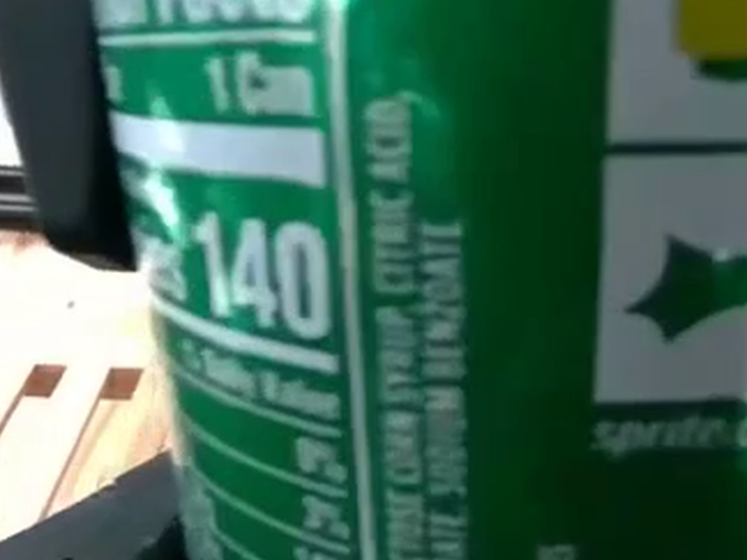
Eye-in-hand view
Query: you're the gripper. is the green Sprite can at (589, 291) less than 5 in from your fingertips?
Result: yes
